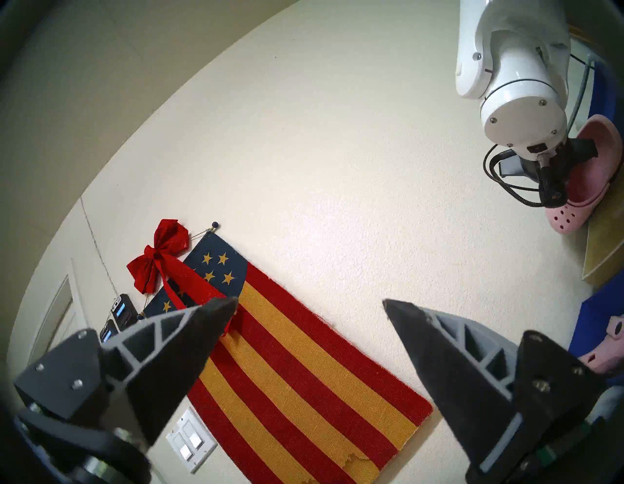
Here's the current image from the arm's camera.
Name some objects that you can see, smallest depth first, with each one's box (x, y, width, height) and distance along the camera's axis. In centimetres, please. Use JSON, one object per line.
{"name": "striped flag wall hanging", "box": [184, 233, 248, 251], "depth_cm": 44.3}
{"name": "white light switch", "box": [166, 407, 51, 66], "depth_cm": 44.9}
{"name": "black thermostat", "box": [100, 319, 18, 24], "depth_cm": 67.8}
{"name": "black thermostat", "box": [111, 294, 27, 37], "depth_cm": 68.1}
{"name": "red bow", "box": [127, 219, 95, 90], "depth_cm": 76.7}

